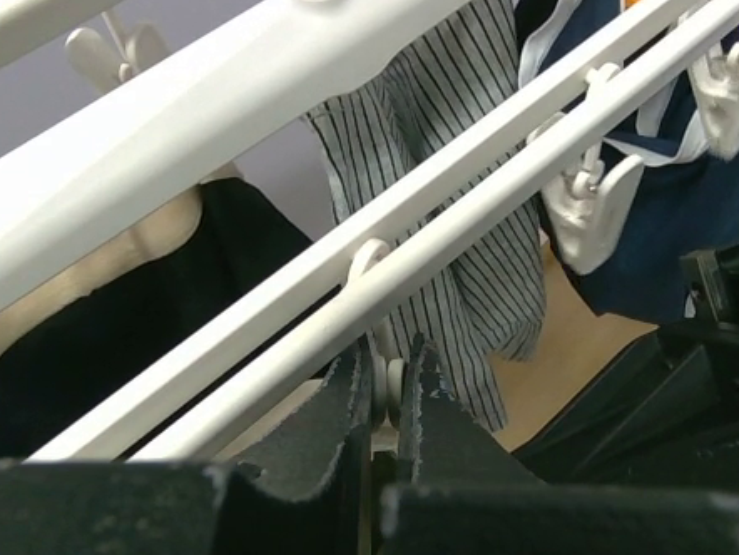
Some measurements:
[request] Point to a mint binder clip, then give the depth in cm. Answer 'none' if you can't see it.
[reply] none
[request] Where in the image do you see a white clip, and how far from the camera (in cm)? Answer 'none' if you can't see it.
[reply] (383, 370), 12.5 centimetres
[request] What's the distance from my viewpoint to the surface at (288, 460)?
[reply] 8.1 centimetres
